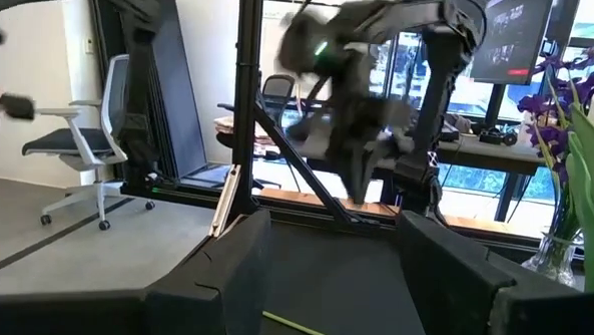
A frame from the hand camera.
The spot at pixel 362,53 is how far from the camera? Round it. About 41 centimeters
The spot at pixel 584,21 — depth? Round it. About 290 centimeters
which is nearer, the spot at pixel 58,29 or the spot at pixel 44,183 The spot at pixel 58,29
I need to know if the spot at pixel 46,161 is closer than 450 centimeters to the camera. Yes
